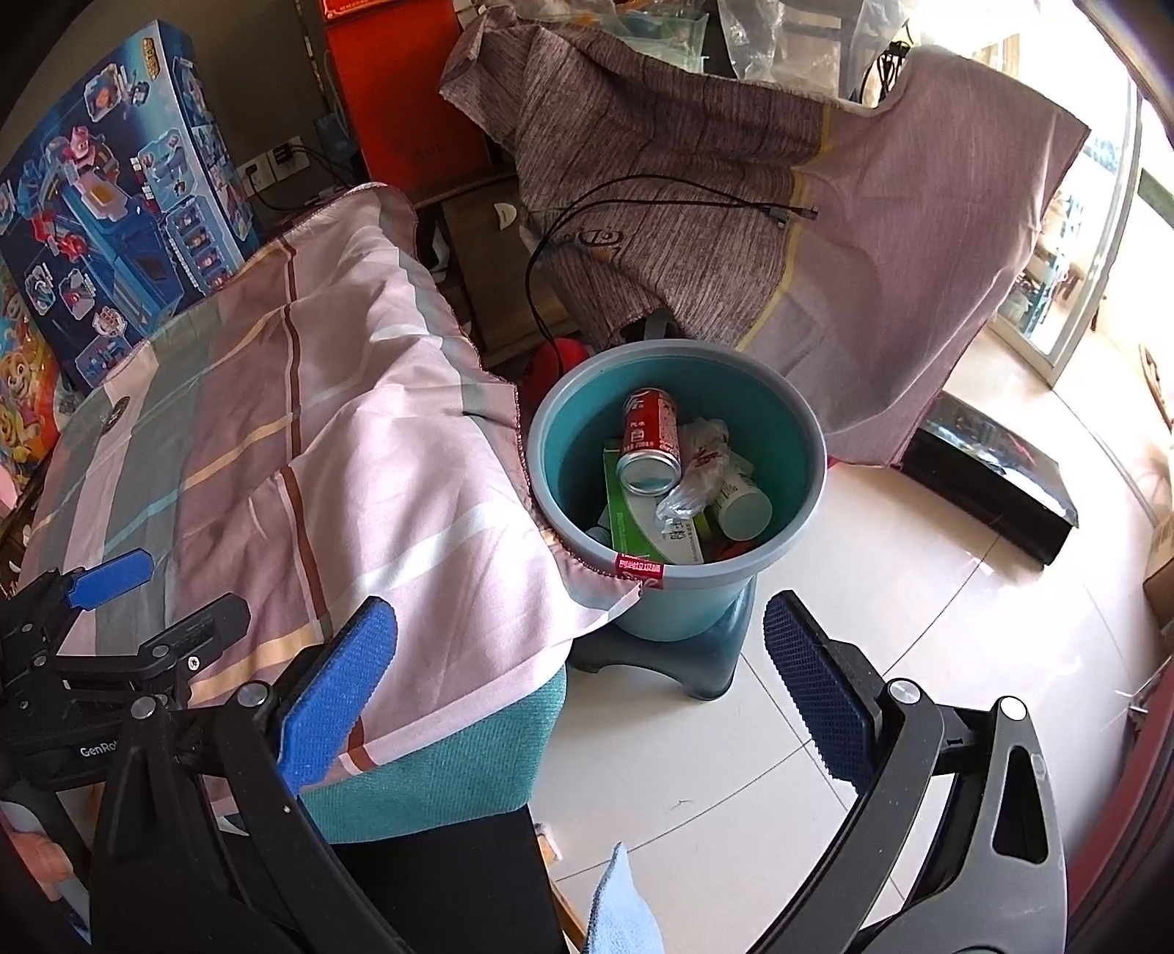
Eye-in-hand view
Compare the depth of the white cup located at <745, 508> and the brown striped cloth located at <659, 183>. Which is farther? The brown striped cloth.
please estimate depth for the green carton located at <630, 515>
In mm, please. 384 millimetres.
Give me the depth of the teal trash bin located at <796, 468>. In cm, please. 34.4 centimetres.
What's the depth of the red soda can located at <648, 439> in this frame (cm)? 36.7 centimetres.
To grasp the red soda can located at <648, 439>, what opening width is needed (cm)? 4.7 centimetres.
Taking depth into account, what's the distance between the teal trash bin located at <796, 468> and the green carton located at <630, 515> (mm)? 147 millimetres.
